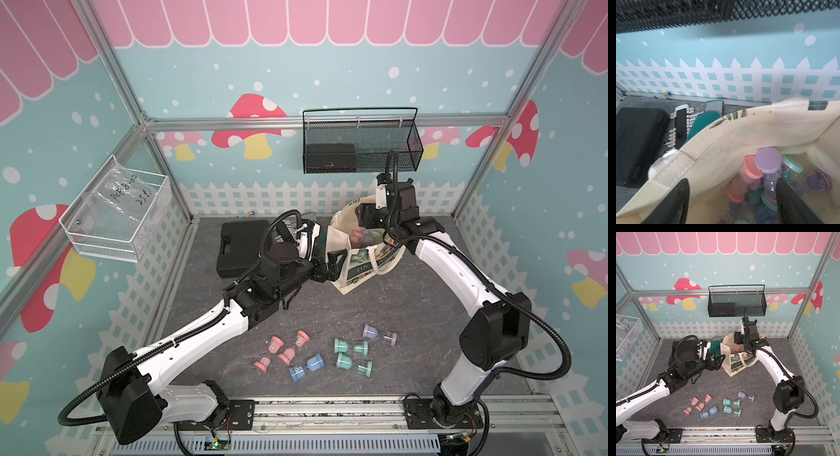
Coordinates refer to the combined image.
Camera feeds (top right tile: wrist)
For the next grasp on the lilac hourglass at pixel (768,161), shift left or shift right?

right

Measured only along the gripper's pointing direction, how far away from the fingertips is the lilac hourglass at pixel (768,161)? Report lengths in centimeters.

about 9.8 cm

